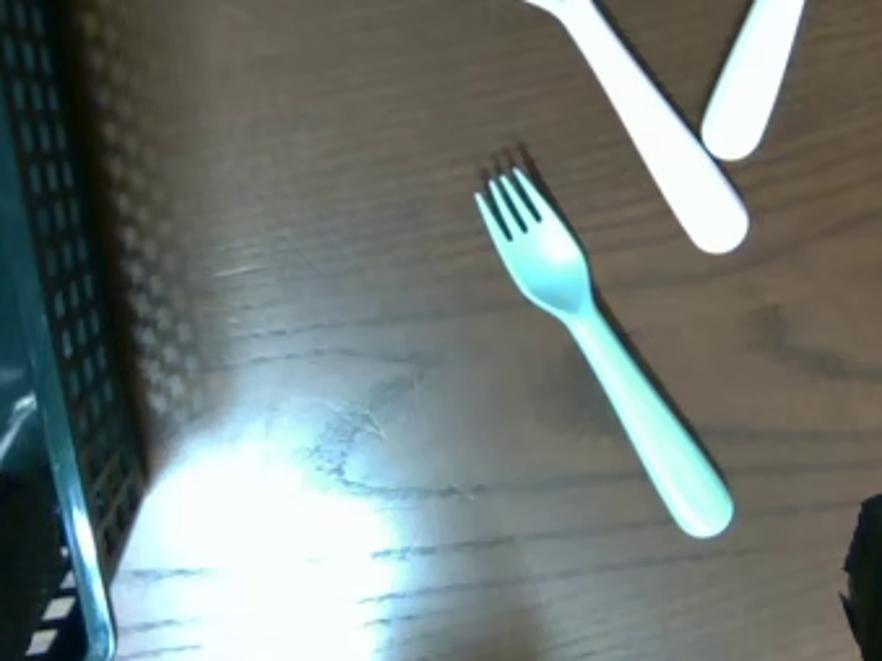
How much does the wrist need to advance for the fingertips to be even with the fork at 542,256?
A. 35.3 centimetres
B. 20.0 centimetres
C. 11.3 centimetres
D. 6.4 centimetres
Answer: B.
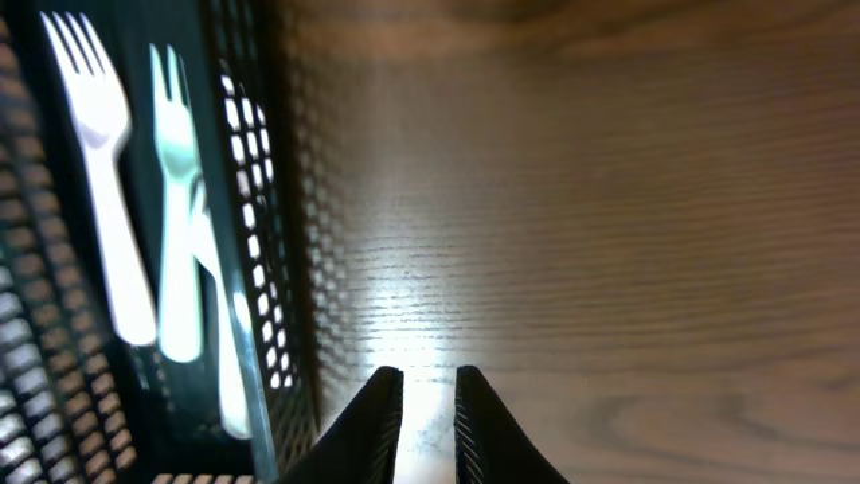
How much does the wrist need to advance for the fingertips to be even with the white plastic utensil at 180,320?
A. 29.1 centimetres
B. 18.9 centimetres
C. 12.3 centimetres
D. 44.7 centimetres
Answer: C.
